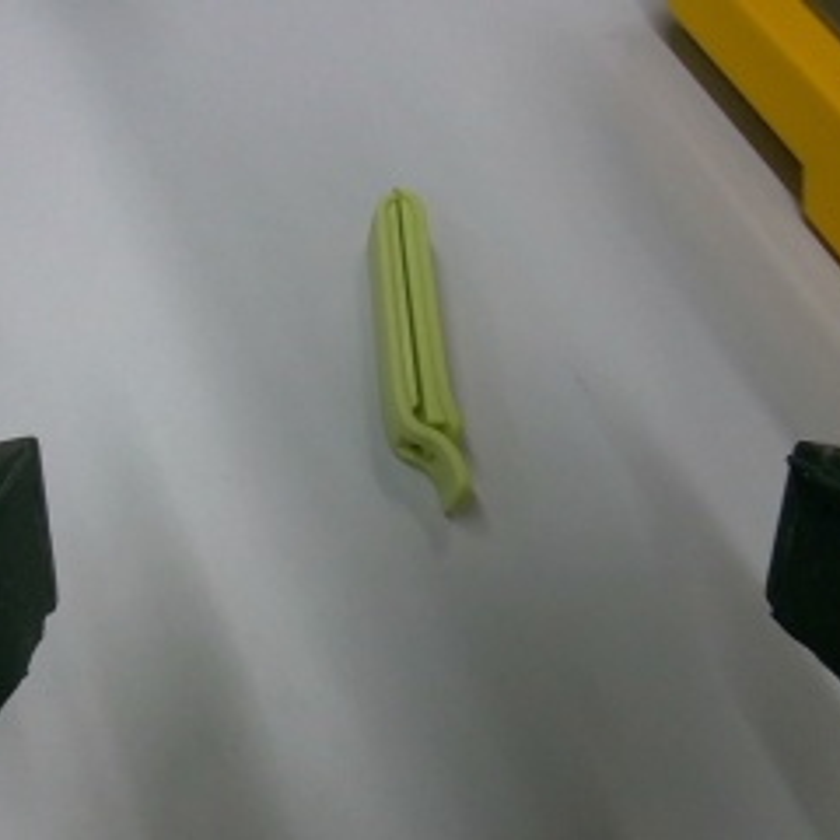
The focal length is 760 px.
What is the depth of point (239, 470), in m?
0.140
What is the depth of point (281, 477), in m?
0.140
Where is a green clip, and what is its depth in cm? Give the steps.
Location: (414, 348)
Edge pixels: (379, 360), (445, 348)
Span in pixels = sqrt((445 - 379)^2 + (360 - 348)^2) = 67 px
True span: about 1.2 cm
Depth = focal length * true span / span in pixels = 760 * 1.2 / 67 = 13.6 cm
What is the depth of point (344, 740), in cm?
12.2
